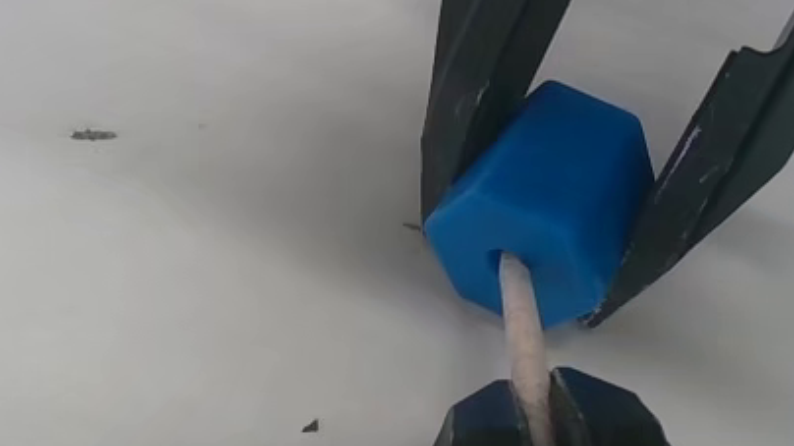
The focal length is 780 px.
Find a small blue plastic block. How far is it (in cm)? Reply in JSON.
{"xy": [551, 197], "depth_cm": 11.8}
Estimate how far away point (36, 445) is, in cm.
11.4
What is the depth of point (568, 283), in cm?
12.2
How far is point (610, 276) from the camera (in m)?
0.124
